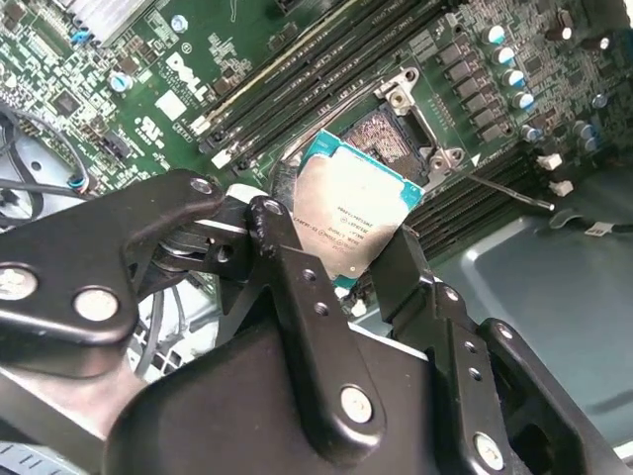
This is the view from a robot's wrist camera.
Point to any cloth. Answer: no cloth visible
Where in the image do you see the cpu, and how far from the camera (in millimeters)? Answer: (355, 212), 144mm
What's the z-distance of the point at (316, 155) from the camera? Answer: about 135mm
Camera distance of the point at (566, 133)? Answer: about 236mm
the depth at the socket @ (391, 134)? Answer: about 228mm
